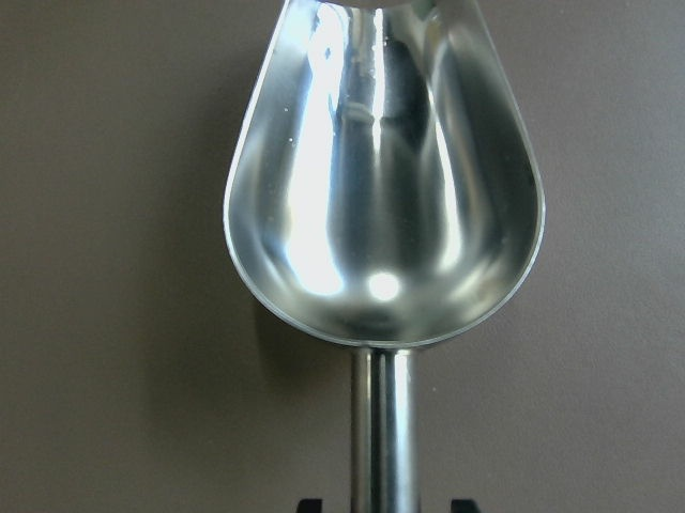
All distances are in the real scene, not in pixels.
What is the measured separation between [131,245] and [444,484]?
0.148 metres

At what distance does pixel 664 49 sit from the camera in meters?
0.201

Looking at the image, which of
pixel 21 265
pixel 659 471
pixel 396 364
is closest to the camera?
pixel 396 364

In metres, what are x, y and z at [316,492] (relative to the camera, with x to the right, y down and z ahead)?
(-0.010, 0.084, 0.176)

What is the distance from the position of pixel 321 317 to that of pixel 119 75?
141mm

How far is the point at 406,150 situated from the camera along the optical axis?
18.8 cm

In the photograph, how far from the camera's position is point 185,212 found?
0.198 metres

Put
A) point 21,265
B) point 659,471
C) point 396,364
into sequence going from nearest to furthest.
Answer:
1. point 396,364
2. point 659,471
3. point 21,265

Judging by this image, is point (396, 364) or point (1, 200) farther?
point (1, 200)

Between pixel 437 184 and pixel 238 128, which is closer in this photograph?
pixel 437 184

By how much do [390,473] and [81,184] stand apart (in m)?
0.164

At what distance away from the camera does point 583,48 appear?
0.203 metres

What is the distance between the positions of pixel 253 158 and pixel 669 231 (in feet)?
0.517

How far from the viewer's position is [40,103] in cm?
21.0

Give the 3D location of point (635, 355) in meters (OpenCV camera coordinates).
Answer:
(0.106, 0.037, 0.179)

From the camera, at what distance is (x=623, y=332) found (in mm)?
181

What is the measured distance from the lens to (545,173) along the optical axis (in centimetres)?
19.4

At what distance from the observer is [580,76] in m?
0.200

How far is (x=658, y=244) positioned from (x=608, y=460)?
82mm

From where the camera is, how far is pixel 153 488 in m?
0.179

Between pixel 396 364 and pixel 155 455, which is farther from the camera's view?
pixel 155 455

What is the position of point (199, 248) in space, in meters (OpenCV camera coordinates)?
(-0.057, -0.003, 0.195)

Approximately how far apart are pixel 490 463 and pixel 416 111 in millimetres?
132
